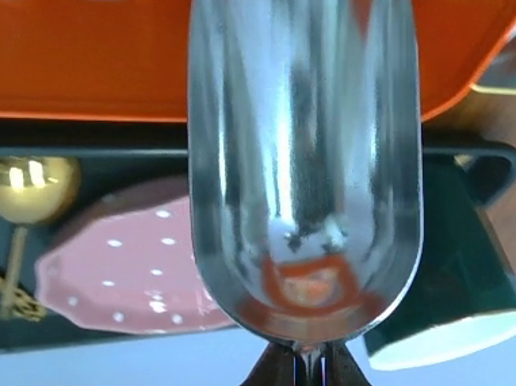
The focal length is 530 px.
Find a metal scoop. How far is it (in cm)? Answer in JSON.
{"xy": [302, 68], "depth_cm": 11.2}
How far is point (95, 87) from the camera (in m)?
0.16
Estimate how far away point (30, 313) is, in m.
0.38
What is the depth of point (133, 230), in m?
0.30
